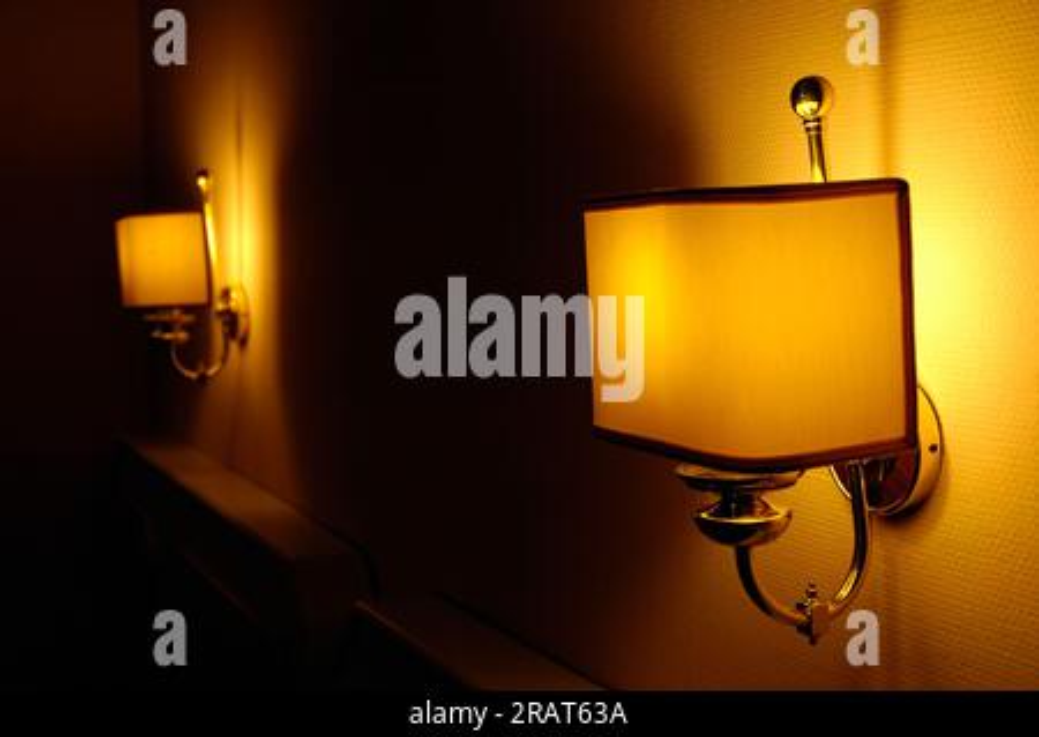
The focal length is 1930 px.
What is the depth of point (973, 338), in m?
1.382
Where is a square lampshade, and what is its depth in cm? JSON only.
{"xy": [763, 322], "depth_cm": 129.2}
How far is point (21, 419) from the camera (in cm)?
398.5
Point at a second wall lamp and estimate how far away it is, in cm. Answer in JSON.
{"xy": [181, 280], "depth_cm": 301.3}
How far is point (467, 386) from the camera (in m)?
2.128
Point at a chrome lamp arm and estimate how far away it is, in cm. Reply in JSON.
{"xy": [811, 601], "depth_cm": 143.3}
